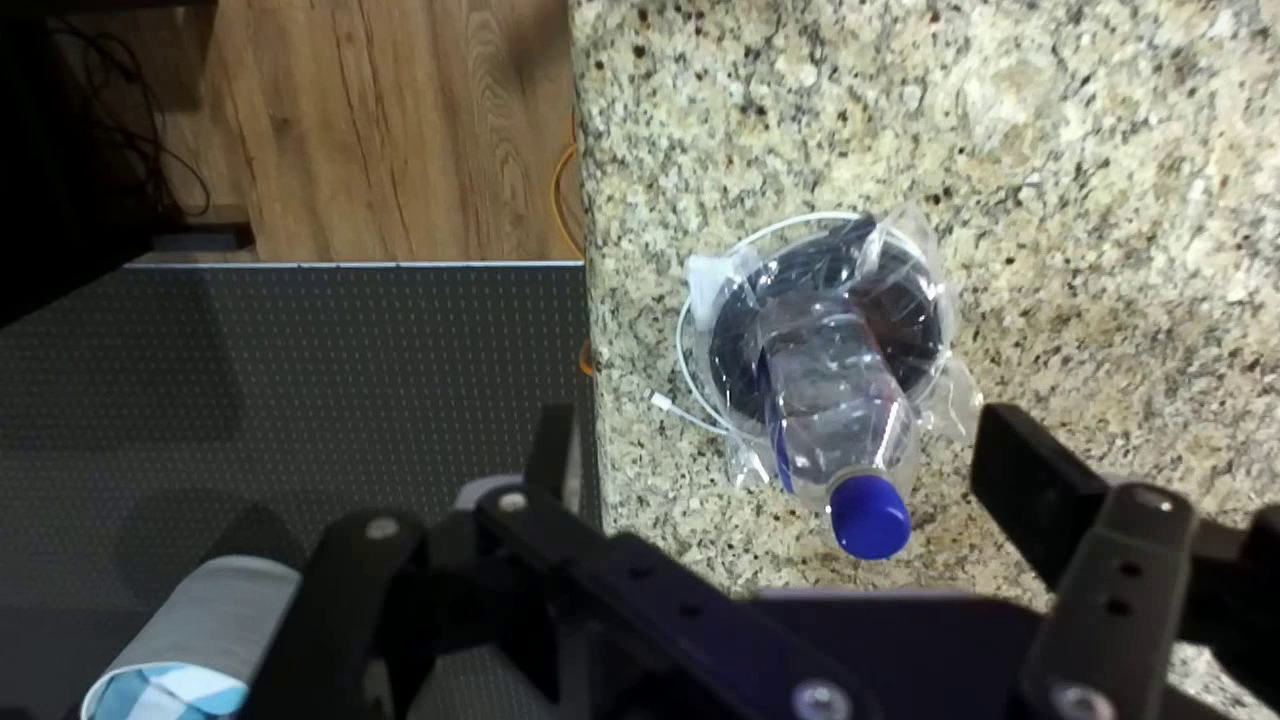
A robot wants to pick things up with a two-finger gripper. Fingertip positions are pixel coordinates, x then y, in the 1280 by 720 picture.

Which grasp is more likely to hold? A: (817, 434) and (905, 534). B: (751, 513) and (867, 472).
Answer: A

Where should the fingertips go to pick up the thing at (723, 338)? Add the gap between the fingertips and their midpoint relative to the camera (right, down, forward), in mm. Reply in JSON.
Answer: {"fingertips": [[803, 515], [925, 485]], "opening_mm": 54, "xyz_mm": [96, 61, 321]}

